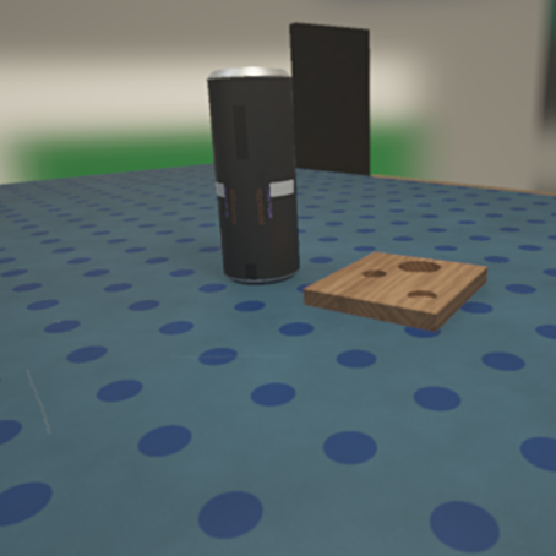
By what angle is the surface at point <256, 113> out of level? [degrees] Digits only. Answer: 90
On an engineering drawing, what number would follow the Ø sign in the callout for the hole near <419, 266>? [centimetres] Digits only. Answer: 2.8
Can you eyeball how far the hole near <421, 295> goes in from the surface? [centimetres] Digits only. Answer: 0.4
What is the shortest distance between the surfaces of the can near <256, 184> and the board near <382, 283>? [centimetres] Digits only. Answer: 3.2
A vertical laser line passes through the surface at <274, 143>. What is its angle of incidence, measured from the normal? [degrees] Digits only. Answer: 90
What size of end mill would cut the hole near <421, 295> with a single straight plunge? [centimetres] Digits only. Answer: 1.6
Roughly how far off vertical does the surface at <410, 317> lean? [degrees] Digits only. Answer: 0
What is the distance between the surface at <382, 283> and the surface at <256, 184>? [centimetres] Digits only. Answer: 9.8
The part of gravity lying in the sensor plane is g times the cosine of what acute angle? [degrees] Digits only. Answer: 18
